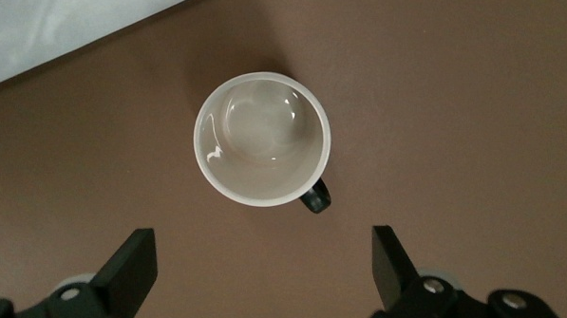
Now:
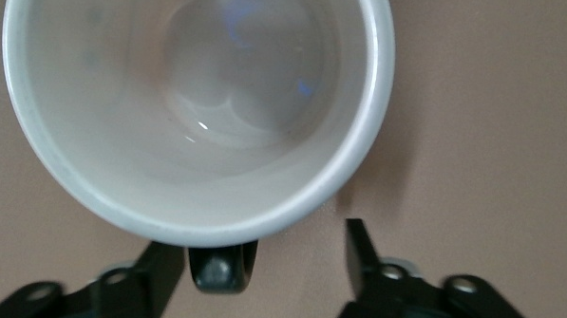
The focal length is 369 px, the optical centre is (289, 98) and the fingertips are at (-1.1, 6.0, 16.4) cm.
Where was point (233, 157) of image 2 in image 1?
[293, 161]
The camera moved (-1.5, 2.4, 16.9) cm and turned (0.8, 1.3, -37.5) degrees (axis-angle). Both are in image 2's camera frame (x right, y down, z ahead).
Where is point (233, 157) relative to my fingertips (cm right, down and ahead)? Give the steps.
In image 1: (293, 161)
Lens distortion: small, but the parallax is too slight for a reliable depth
Estimated depth ≈ 15.0 cm
Right of the camera = (x - centre x) * depth / focal length = (233 - 289) * 15.0 / 369 = -2.3 cm
Down from the camera = (y - centre y) * depth / focal length = (157 - 98) * 15.0 / 369 = 2.4 cm
From the fingertips = (right, down, depth) - fingertips = (-2.3, 2.4, 15.0) - (-1.1, 6.0, 16.4) = (-1.2, -3.6, -1.4) cm
Is that point where the fingertips would close? no
